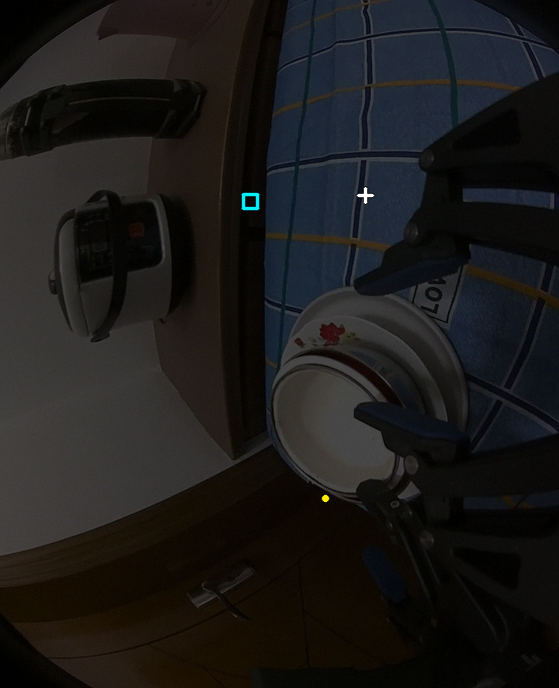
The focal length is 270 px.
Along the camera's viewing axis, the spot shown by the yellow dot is 59.4 centimetres out.
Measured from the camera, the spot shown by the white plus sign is 18.5 centimetres away.
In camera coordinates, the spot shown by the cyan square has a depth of 28.5 centimetres.
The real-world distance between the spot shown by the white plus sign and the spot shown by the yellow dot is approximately 64.5 centimetres.
